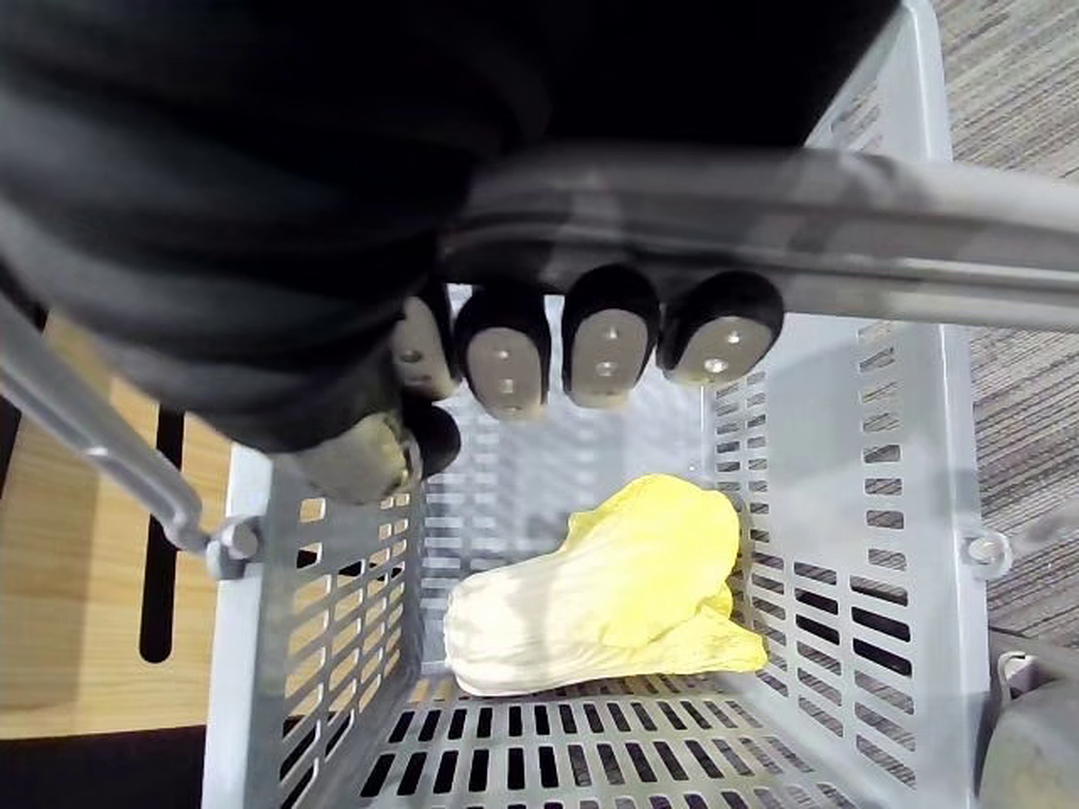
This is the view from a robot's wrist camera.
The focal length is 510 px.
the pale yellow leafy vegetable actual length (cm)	16.1
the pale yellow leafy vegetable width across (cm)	9.2
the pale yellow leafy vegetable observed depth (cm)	28.7
